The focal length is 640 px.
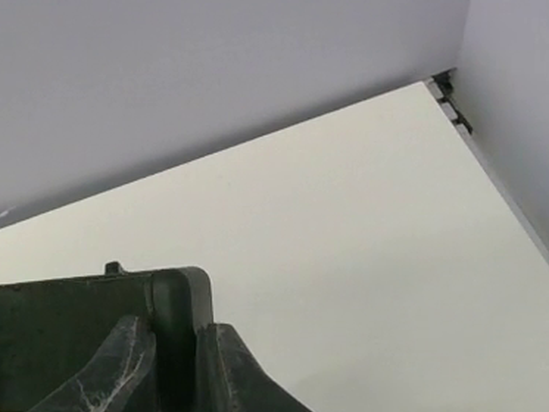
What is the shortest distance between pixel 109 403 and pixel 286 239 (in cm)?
47.6

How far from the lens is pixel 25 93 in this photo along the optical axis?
1.677 feet

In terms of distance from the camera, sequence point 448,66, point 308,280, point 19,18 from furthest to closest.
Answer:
point 448,66 → point 308,280 → point 19,18

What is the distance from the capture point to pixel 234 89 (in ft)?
1.940

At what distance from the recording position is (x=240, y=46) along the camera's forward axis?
1.824 ft

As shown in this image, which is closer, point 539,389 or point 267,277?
point 539,389

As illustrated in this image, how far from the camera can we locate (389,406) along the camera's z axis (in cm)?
47.0

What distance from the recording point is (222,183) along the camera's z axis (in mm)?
606

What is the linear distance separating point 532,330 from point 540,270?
54 millimetres

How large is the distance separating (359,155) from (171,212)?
0.598ft

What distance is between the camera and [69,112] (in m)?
0.543

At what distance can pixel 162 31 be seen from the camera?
515 millimetres

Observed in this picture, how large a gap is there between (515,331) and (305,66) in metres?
0.288

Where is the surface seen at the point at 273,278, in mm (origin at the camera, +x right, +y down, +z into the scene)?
(-3, 62, 542)

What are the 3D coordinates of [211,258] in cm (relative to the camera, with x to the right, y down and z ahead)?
(-5.7, 4.6, 55.9)

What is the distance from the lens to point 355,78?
0.635 metres

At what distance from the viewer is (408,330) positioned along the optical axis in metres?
0.504

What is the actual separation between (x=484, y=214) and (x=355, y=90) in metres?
0.177

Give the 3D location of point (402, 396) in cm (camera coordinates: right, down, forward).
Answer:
(9.3, 14.1, 47.4)

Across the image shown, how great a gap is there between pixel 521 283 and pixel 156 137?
339mm

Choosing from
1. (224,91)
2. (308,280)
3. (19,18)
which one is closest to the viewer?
(19,18)

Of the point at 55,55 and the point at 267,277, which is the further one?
the point at 267,277

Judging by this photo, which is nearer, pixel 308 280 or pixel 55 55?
pixel 55 55
